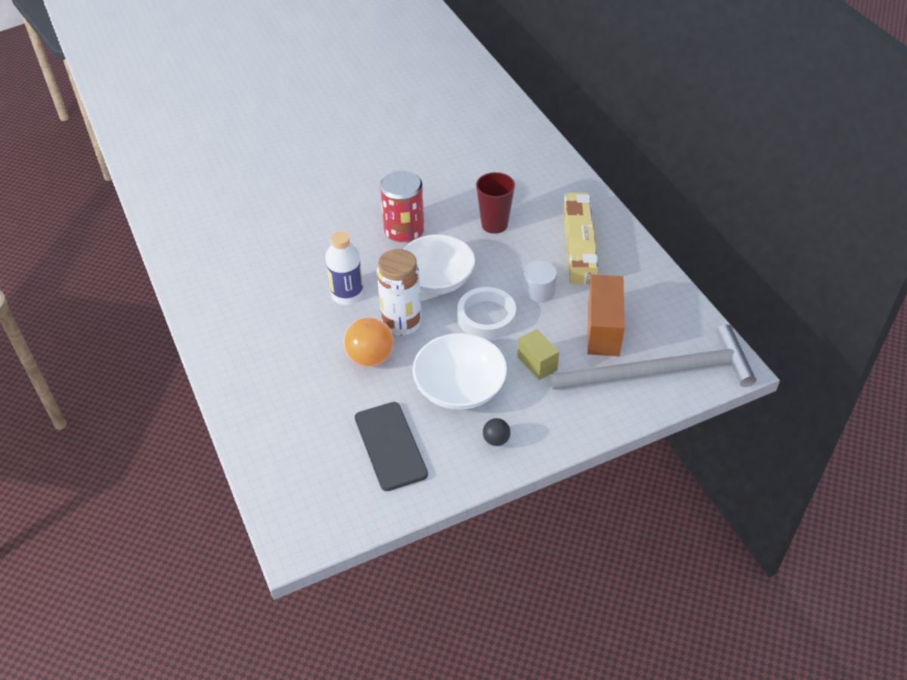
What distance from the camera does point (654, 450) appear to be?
243.7cm

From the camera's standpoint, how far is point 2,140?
3.276 m

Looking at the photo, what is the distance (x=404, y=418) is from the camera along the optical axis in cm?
153.9

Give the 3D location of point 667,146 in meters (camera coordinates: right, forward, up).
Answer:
(0.425, 2.007, 0.383)

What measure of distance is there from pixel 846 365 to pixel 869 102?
1.531 ft

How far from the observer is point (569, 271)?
5.707ft

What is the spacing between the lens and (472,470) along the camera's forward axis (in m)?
1.486

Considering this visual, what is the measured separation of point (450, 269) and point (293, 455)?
1.476 ft

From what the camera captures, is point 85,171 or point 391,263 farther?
point 85,171

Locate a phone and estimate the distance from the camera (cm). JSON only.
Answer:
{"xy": [391, 446], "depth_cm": 150.5}

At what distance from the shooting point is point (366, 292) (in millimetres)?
1728

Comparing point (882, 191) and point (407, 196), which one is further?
point (407, 196)

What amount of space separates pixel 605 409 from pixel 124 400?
146.5 cm

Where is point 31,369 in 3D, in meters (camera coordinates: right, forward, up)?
(-0.972, 2.330, -0.069)

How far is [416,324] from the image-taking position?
65.03 inches

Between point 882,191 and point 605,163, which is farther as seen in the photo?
point 605,163

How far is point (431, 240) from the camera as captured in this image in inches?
69.08

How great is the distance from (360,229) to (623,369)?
56.1 cm
